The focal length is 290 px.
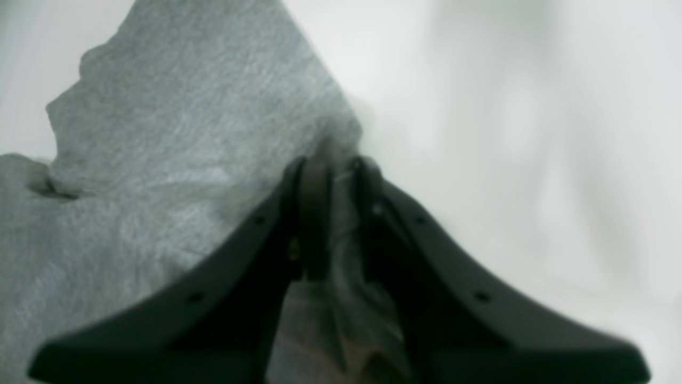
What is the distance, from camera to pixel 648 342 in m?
0.10

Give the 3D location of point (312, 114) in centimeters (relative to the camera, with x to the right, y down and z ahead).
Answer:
(-1.4, -3.6, 13.6)

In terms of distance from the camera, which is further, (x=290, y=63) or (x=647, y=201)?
(x=290, y=63)

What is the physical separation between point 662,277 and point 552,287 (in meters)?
0.03

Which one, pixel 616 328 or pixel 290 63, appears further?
pixel 290 63

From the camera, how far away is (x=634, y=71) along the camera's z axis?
11.0cm

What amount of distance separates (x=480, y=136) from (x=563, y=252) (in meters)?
0.06

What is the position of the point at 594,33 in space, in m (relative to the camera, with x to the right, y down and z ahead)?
(0.103, -0.064, 0.117)

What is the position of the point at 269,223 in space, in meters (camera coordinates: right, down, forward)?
(-0.020, 0.009, 0.083)

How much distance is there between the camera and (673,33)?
0.353 feet

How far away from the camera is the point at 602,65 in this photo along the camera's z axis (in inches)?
4.50

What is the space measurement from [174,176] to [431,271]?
134mm

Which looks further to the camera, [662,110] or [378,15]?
[378,15]

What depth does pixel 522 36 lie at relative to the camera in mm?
127

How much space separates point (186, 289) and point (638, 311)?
0.466 ft

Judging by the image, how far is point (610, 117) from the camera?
0.11 m

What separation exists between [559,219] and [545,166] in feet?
0.07

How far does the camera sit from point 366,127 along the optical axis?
0.465 ft

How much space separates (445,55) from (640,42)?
0.237ft

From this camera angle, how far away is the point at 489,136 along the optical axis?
0.411ft

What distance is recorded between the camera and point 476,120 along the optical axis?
5.05 inches
